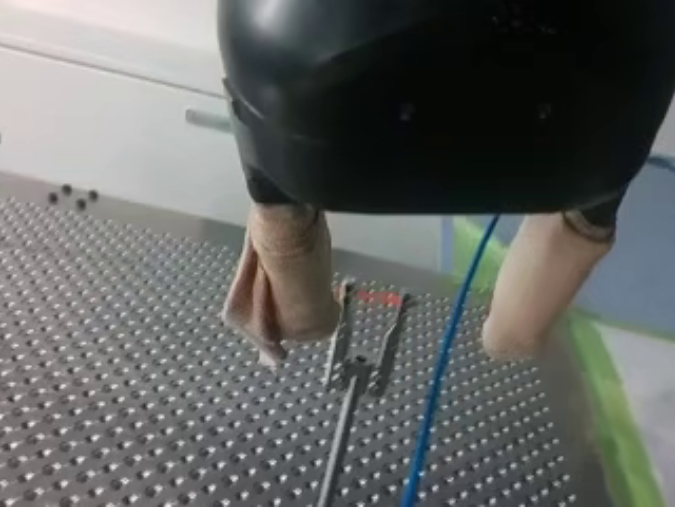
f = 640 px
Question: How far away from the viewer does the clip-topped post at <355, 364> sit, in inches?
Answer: 12.8 in

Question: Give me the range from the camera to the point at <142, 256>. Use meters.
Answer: 0.632 m

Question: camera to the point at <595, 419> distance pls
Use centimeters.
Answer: 54.6 cm

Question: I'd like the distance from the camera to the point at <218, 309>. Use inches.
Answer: 22.5 in

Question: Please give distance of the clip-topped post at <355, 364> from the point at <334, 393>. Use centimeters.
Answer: 18.2 cm

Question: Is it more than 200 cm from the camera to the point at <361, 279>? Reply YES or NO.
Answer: NO

